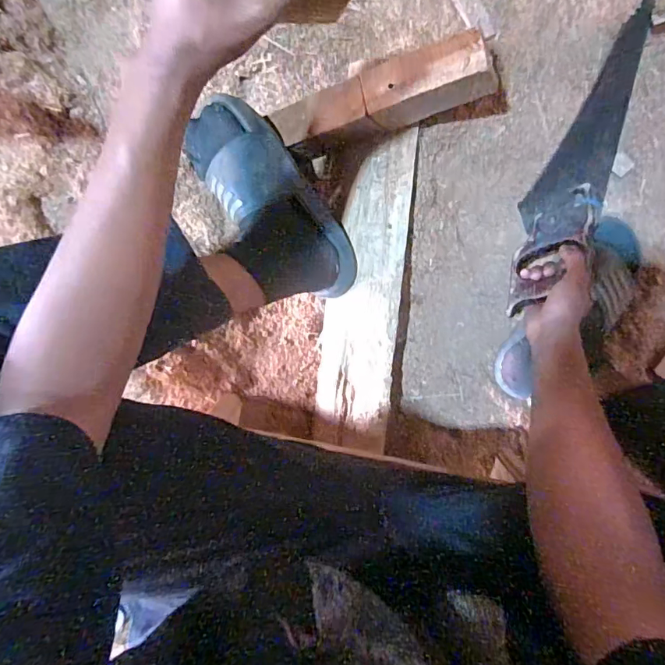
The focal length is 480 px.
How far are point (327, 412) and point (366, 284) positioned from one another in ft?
0.59

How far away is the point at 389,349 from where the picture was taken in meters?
0.61

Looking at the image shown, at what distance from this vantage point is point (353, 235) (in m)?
0.60

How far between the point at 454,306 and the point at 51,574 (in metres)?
0.52

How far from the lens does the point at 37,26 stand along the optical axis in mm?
599

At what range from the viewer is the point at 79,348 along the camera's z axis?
0.31 meters

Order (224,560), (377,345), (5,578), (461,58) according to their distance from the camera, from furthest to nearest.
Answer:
(377,345) → (461,58) → (224,560) → (5,578)

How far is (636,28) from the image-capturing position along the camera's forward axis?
0.55 meters

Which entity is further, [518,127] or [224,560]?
[518,127]

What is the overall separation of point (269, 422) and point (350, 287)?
210 millimetres

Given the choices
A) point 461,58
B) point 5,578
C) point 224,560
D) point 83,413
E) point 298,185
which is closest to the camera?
point 5,578

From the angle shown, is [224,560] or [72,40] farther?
[72,40]

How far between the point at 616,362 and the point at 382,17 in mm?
533

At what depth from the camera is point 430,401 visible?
67.4 centimetres

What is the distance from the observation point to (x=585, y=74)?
1.864 feet

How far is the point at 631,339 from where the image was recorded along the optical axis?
609 millimetres

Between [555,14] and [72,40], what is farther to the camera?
[72,40]

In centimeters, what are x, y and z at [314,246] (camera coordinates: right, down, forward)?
(-1.9, -10.6, 57.5)

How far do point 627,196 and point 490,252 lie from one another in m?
0.20

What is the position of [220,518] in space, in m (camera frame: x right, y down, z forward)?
(-0.077, 0.131, 0.361)

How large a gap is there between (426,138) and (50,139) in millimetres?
474

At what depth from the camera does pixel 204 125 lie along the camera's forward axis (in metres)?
0.54

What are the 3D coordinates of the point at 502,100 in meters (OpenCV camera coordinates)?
(0.221, -0.299, 0.579)
